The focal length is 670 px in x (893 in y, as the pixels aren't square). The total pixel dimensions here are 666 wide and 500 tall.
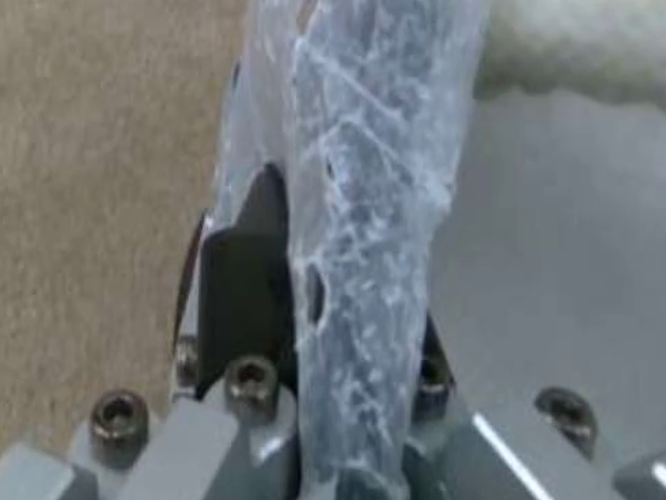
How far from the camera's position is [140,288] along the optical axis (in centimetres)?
41.3

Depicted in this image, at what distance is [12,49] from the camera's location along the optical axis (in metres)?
0.440

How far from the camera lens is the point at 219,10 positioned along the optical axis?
1.581 ft

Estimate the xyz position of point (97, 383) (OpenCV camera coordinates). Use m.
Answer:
(-0.145, 0.062, 0.391)

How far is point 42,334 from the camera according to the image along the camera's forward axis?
1.287ft

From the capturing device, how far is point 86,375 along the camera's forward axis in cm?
39.1

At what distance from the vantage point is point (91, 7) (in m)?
0.462

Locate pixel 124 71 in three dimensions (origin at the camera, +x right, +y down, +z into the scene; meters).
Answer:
(-0.149, -0.096, 0.453)

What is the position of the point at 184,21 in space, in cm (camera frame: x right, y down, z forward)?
(-11.0, -12.7, 47.4)

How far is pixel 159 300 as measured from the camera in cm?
41.3

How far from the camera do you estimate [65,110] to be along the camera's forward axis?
0.436m

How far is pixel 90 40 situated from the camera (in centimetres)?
45.5
